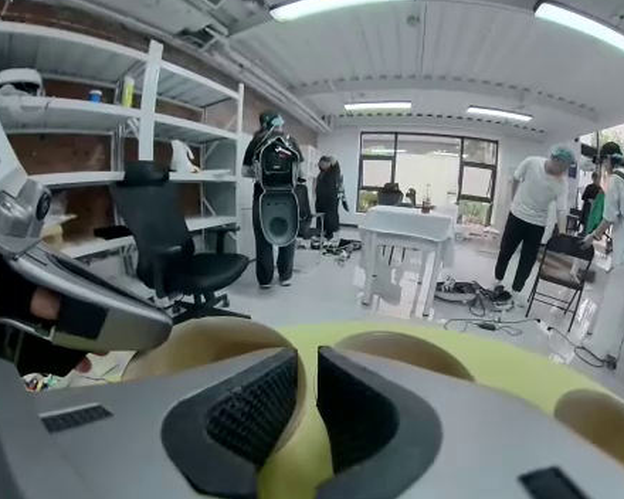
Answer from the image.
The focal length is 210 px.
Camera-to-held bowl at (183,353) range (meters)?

0.14

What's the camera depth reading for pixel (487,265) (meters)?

2.86

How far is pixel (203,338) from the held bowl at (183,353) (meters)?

0.02

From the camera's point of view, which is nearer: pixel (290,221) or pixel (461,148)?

pixel (290,221)

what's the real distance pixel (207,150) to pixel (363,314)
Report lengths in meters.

2.34

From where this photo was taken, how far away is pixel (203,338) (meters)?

0.15

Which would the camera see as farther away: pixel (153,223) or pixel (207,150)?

pixel (207,150)

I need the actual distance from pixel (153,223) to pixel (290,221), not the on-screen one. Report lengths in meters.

1.03

